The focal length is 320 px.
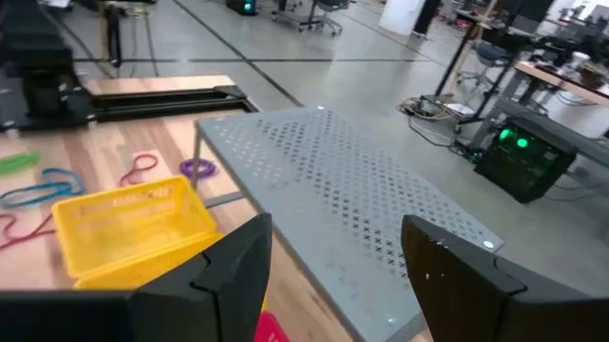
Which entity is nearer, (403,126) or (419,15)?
(403,126)

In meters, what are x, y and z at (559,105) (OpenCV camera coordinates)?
(2.713, -0.700, 3.367)

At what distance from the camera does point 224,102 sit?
74.0 cm

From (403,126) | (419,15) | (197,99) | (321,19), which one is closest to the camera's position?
(197,99)

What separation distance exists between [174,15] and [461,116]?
356.6 cm

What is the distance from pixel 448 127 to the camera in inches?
130.98

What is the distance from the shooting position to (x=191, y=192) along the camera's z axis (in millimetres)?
436

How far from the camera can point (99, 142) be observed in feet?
1.811

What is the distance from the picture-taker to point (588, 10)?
303.3cm

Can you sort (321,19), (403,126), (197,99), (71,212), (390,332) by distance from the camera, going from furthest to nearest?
(321,19) > (403,126) > (197,99) > (71,212) > (390,332)

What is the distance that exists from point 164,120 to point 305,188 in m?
0.435

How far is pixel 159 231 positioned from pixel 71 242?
0.104 meters

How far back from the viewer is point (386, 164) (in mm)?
434

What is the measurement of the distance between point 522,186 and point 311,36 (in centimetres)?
347.2

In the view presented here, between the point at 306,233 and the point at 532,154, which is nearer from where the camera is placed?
the point at 306,233

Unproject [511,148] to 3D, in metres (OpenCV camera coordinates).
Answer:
(1.643, -0.176, 2.516)

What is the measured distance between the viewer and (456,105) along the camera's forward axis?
3.496 m

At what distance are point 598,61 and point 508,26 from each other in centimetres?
72.5

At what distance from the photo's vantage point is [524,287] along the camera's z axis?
60 mm

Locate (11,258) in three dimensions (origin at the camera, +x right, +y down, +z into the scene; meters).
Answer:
(-0.331, 0.099, 0.365)

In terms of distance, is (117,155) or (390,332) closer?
(390,332)

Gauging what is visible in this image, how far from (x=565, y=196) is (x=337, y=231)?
131.89 inches

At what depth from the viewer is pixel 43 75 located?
0.507 m
